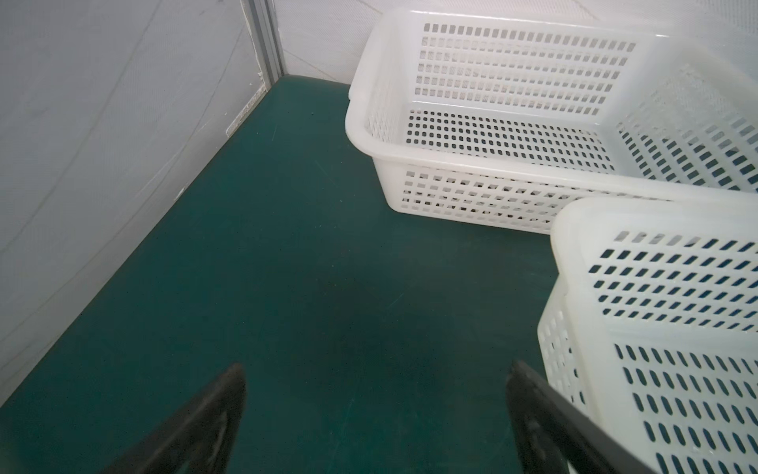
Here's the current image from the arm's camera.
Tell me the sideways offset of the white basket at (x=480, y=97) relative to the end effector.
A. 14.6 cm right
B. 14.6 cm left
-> A
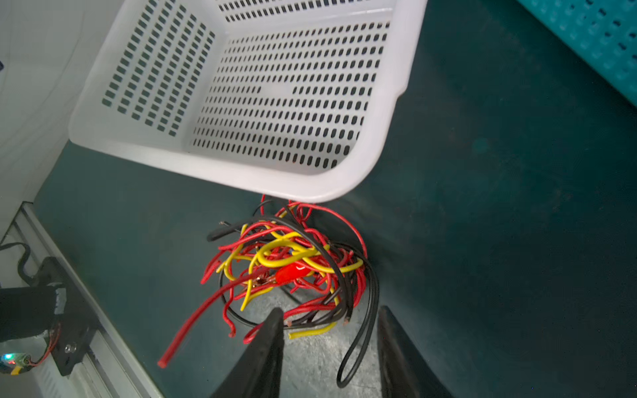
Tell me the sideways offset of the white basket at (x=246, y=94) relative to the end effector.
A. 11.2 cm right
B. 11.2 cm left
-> B
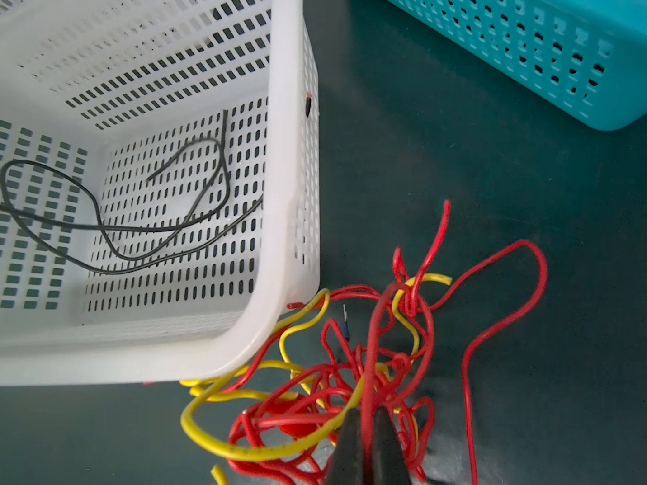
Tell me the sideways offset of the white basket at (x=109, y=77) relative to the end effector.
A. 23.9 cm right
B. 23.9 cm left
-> B
